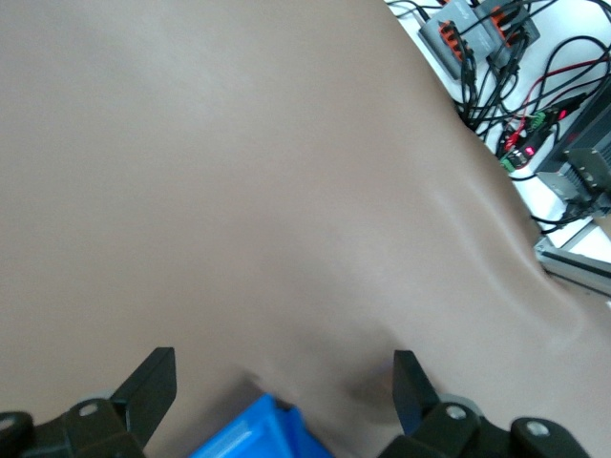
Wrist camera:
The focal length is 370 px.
nearer to lens (the spot at pixel (94, 242) / the spot at pixel (527, 403)): The spot at pixel (94, 242)
Euclidean the spot at pixel (335, 315)–the spot at pixel (94, 242): 37.7 centimeters
more distant: the spot at pixel (335, 315) or the spot at pixel (206, 19): The spot at pixel (335, 315)
the spot at pixel (103, 151) distance to camera: 50.8 centimeters
the spot at pixel (136, 31) distance from lens: 48.5 centimeters
